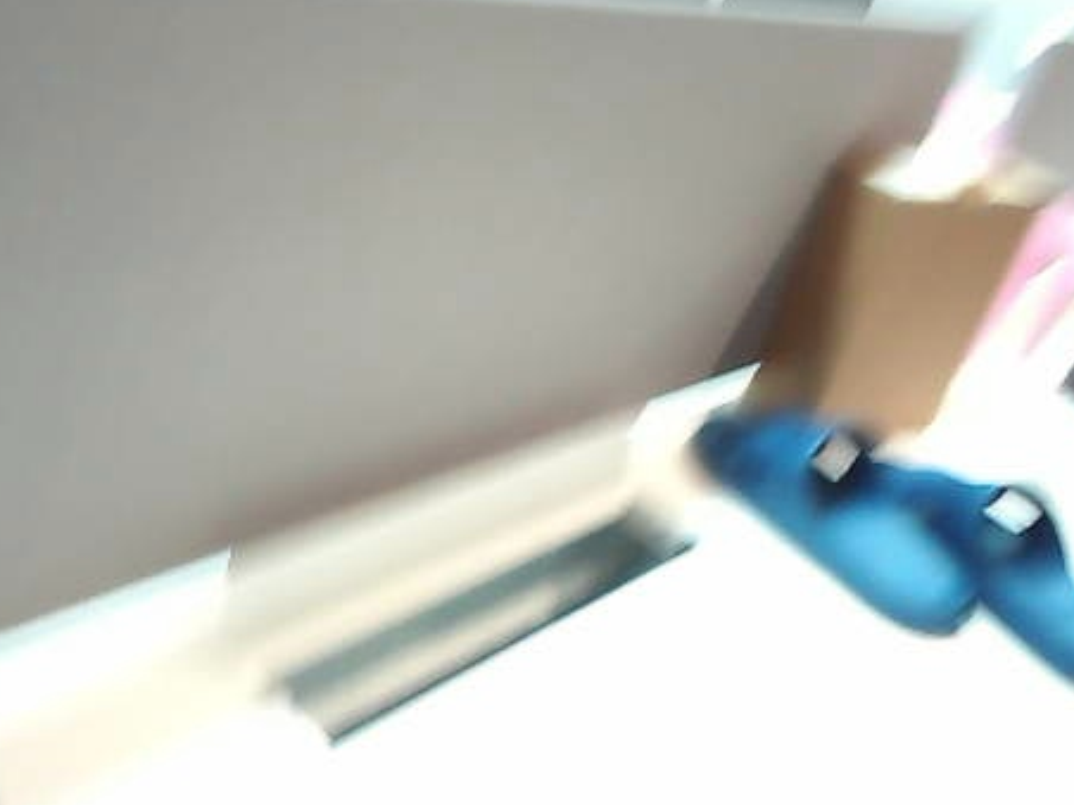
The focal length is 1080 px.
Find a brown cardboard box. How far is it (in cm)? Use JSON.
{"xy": [899, 267], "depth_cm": 88.2}
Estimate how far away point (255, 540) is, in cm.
64.0
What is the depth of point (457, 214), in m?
0.606
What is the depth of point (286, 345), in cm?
56.9
